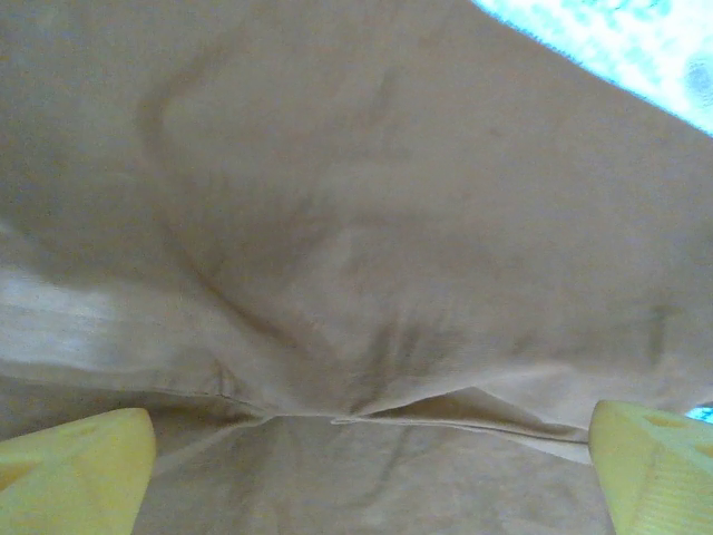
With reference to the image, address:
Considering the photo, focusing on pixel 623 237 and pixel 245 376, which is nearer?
pixel 245 376

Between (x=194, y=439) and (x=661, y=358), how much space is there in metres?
0.297

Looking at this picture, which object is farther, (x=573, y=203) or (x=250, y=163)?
(x=573, y=203)

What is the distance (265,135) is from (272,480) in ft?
0.553

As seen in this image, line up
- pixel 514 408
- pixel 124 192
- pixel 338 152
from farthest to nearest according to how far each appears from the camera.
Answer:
1. pixel 514 408
2. pixel 338 152
3. pixel 124 192

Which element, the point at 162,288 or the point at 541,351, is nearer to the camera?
the point at 162,288

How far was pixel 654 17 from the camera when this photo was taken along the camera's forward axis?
29.6 cm

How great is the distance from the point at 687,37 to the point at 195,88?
0.337m

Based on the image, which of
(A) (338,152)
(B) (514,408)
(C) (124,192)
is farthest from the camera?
(B) (514,408)

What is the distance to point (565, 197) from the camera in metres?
0.270

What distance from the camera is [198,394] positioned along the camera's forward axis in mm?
200

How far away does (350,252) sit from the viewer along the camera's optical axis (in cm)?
22.4

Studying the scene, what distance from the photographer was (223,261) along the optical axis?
20.4cm

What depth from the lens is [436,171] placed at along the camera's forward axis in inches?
9.48

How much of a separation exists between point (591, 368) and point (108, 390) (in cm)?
26.8

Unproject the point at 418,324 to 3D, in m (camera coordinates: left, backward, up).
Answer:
(-0.032, -0.237, -0.031)

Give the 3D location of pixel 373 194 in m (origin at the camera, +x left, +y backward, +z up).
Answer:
(-0.007, -0.229, 0.039)

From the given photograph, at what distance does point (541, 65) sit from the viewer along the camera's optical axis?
26.5cm

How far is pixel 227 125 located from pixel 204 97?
1.6cm

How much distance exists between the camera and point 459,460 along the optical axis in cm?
24.5

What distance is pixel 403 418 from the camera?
231 mm

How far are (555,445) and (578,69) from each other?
0.775 ft

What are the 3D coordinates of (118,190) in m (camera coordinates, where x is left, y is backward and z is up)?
(0.107, -0.190, 0.034)
